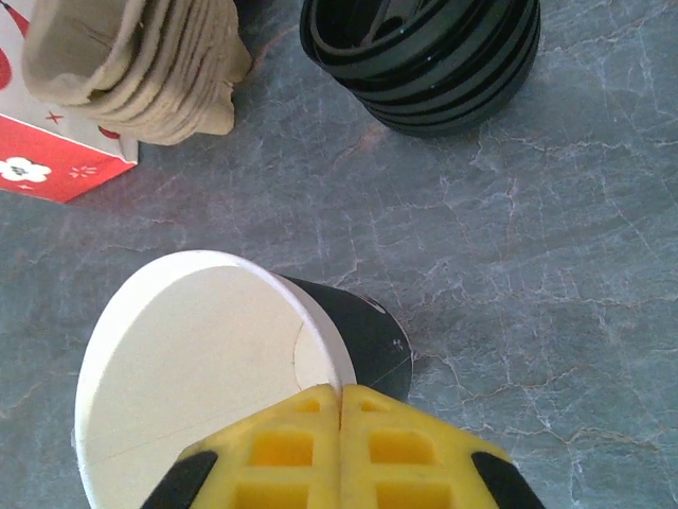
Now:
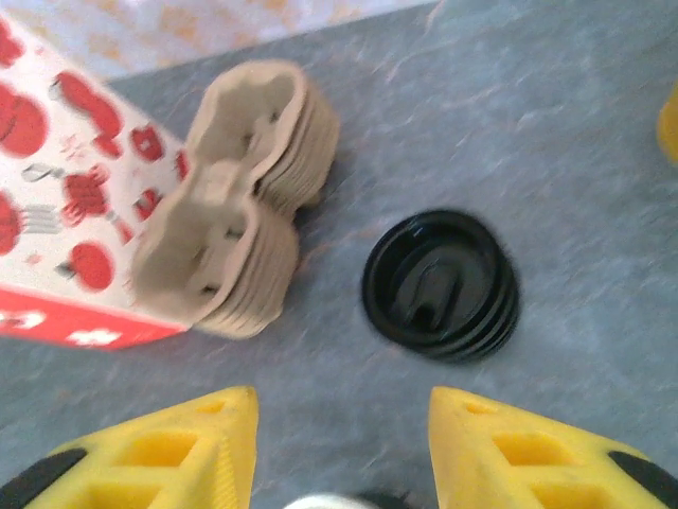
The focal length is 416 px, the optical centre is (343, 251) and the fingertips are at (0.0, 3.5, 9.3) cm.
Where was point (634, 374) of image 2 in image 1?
out of view
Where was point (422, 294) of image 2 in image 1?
[387, 11]
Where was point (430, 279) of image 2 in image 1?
out of view
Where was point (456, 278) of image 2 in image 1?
out of view
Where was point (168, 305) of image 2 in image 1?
[65, 88]
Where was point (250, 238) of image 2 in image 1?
out of view
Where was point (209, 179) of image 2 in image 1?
out of view
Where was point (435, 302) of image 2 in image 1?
[403, 13]
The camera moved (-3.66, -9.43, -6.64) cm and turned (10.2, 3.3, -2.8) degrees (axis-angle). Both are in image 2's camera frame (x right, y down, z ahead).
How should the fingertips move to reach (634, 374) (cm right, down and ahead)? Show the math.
Same point in image 1: out of view, so can't triangulate
Depth by eye ≈ 25.0 cm
Right of the camera ≈ 17.7 cm
Down from the camera ≈ 7.5 cm
Offset = (right, down, depth) − fingertips = (17.7, 7.5, 25.0) − (0.0, 3.5, 9.3) = (17.7, 4.0, 15.7) cm
Is that point where the fingertips would close? no
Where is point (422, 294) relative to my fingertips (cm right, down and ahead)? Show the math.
Same point in image 1: (387, 11)
Lens distortion: small
With the camera's turn undone = (387, 11) rotated by (-10.2, -3.3, 2.8) degrees = (369, 104)
Disparity in y = 104 − 294 = -190 px
Pixels from centre = 104 − 251 = -147 px
Depth = (focal length × move down − pixels from centre × move ahead) ÷ disparity = (416 × (-9.43) − (-147) × (-6.64)) ÷ (-190) = (-3922.88 − 976.08) ÷ (-190) = -4898.96 ÷ (-190) = 25.8 cm
Right of the camera = (x − centre x) × depth ÷ focal length = (422 − 343) × 25.8 ÷ 416 = 4.9 cm
Down from the camera = (y − centre y) × depth ÷ focal length = (294 − 251) × 25.8 ÷ 416 = 2.7 cm
Offset = (right, down, depth) − fingertips = (4.9, 2.7, 25.8) − (0.0, 3.5, 9.3) = (4.9, -0.8, 16.5) cm
Is that point where the fingertips would close? no
